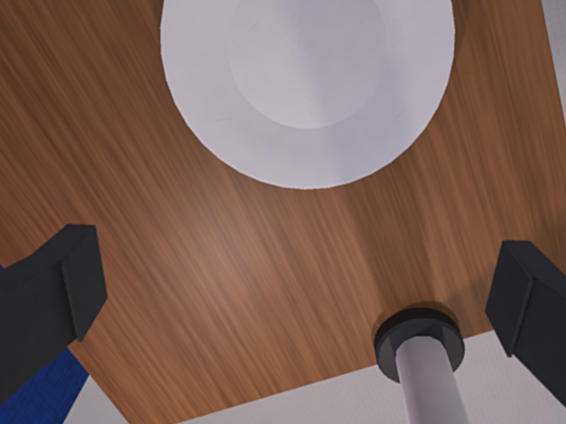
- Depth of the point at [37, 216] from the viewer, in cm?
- 47.3 centimeters
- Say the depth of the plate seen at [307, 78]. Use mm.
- 398 millimeters
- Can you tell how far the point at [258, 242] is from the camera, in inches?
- 18.6 inches
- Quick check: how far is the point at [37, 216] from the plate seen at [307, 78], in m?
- 0.281 meters
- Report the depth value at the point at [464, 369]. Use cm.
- 143.8 centimeters
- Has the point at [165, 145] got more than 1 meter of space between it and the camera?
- nope
